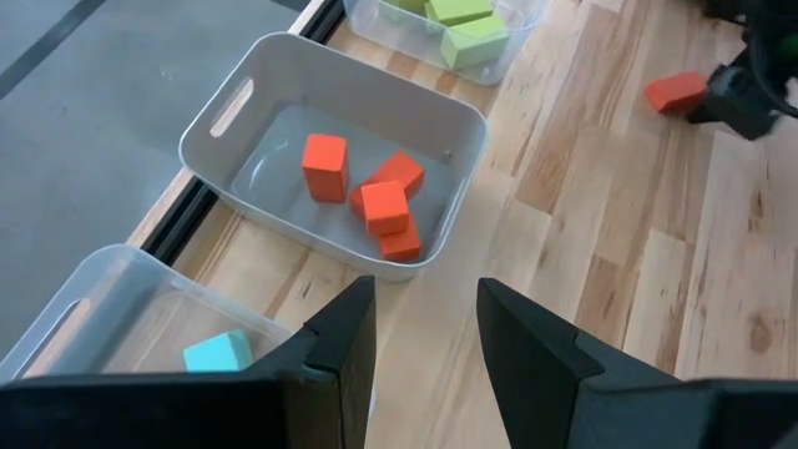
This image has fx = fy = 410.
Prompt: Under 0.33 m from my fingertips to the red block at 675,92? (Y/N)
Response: N

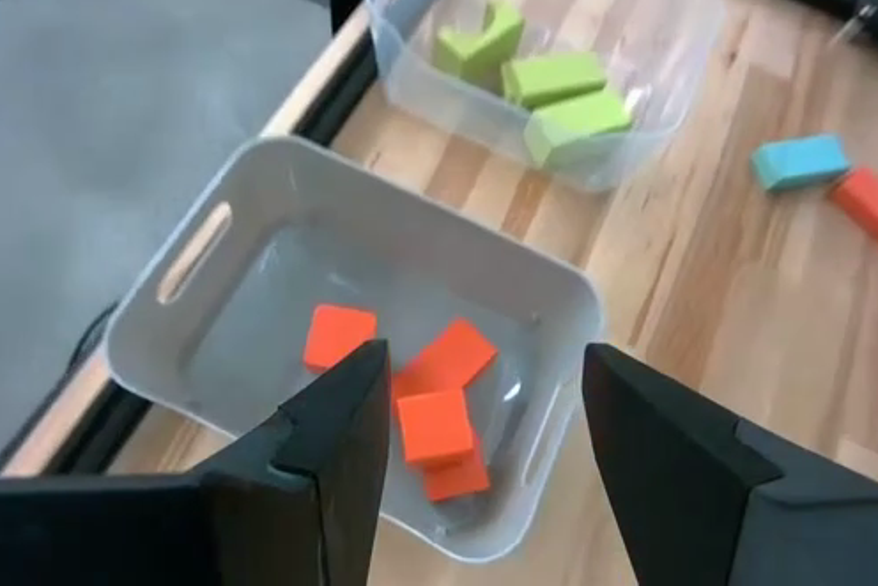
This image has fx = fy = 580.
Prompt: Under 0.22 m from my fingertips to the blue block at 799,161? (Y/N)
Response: N

